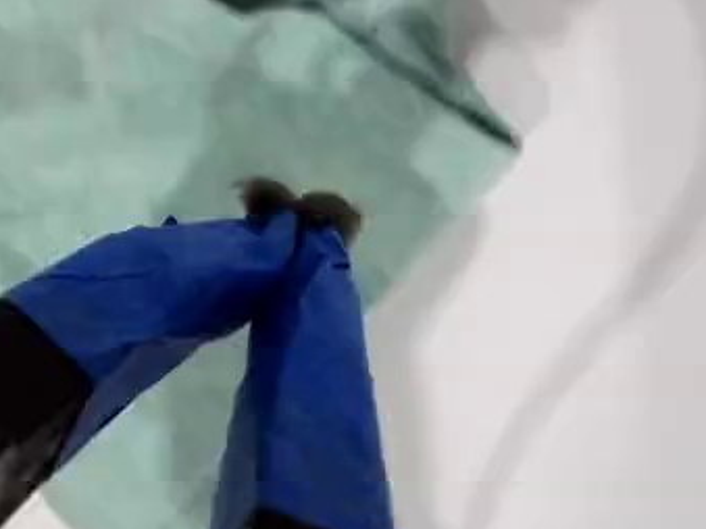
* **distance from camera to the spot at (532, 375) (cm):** 25.0
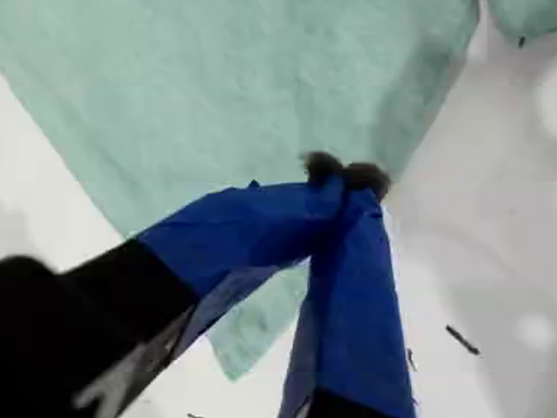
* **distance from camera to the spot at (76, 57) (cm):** 37.5
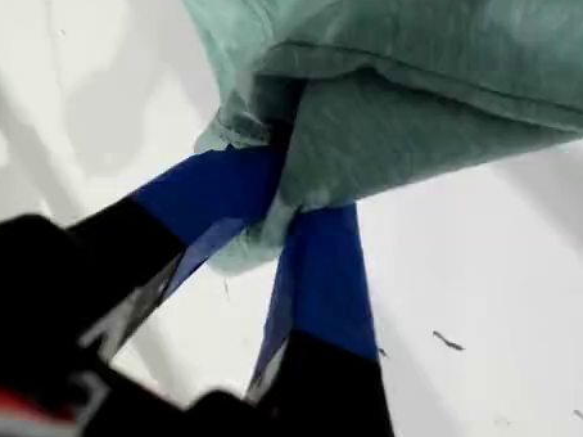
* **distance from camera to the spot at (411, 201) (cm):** 19.8
